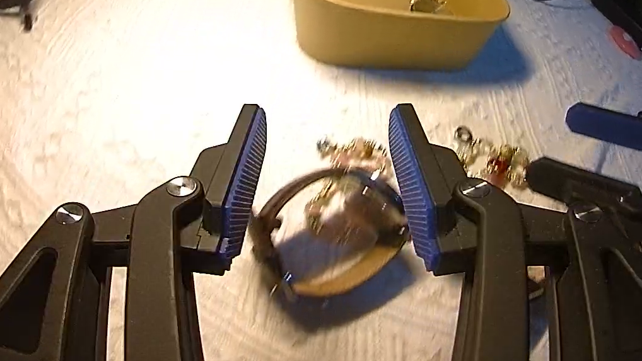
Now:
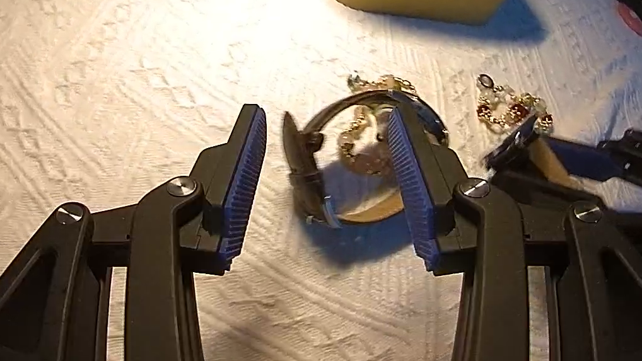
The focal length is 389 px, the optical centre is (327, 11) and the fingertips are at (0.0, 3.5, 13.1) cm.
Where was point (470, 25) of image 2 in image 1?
[449, 72]
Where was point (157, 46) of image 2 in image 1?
[129, 116]
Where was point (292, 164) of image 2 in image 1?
[254, 241]
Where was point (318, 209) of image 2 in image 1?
[277, 284]
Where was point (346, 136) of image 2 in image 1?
[312, 206]
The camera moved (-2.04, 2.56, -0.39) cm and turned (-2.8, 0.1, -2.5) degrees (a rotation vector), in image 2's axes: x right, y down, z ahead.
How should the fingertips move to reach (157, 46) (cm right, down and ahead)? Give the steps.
Same point in image 1: (129, 116)
Lens distortion: too large to triangulate
Depth by eye ~ 19.8 cm
Right of the camera ~ -9.3 cm
Down from the camera ~ 1.9 cm
From the fingertips = (right, down, depth) - fingertips = (-9.3, 1.9, 19.8) - (0.0, 3.5, 13.1) = (-9.3, -1.6, 6.7) cm
Between the fingers? no
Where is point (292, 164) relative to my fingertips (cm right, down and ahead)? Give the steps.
Same point in image 1: (254, 241)
Lens distortion: too large to triangulate
Depth by eye ~ 14.0 cm
Right of the camera ~ -1.3 cm
Down from the camera ~ 5.8 cm
From the fingertips = (right, down, depth) - fingertips = (-1.3, 5.8, 14.0) - (0.0, 3.5, 13.1) = (-1.3, 2.3, 0.9) cm
Between the fingers? no
